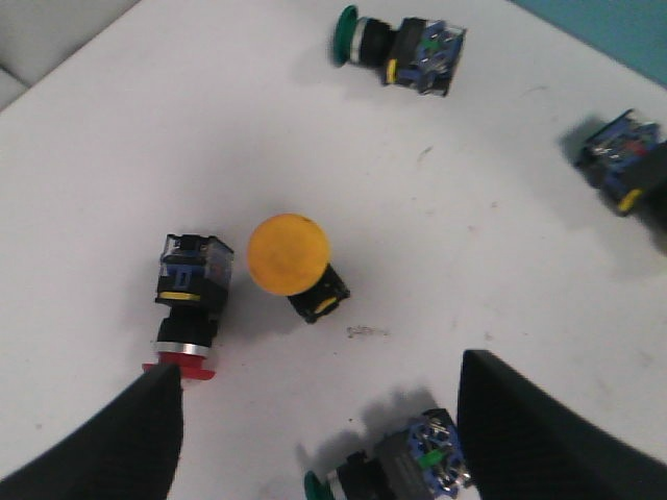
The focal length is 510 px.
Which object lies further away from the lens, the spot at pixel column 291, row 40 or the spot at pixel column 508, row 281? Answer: The spot at pixel column 291, row 40.
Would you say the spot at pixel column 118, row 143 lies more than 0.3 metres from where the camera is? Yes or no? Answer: Yes.
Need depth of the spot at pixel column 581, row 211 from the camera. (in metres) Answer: Approximately 0.293 metres.
